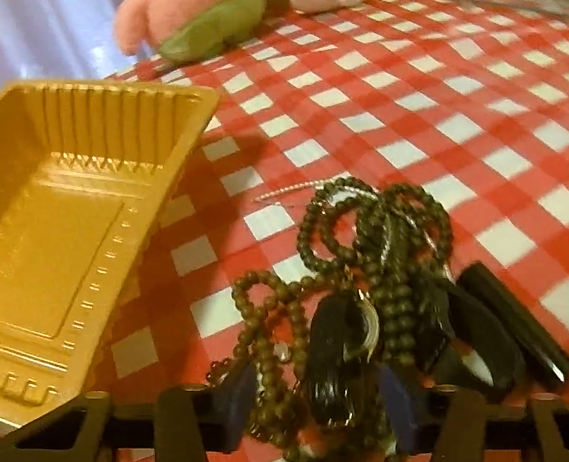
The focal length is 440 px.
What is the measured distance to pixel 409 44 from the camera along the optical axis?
429 millimetres

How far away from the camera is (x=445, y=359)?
17.2 centimetres

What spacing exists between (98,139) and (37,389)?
220 mm

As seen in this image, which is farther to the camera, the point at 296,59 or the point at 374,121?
the point at 296,59

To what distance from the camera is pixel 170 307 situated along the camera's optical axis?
25.8cm

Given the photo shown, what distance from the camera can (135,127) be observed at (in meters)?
0.35

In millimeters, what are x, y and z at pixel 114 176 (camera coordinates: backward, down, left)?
(-355, -47, 143)

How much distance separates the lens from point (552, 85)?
33.6 cm

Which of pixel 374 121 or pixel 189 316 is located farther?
pixel 374 121

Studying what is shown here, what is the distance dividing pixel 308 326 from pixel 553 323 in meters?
0.13

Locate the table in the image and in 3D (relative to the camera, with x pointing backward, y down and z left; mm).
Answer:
(525, 136), at (-292, -73, -178)

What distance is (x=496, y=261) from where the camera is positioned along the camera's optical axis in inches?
8.78

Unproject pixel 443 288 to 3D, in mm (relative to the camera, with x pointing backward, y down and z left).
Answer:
(-190, 25, -71)

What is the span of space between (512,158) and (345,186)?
0.394 feet

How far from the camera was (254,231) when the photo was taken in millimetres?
290

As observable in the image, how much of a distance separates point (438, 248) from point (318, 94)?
0.21 meters

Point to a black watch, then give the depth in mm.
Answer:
(335,357), 175 mm

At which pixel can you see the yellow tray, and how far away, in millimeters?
(20, 231), 315 millimeters

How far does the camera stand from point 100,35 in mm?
1270

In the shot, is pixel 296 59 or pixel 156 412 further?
pixel 296 59
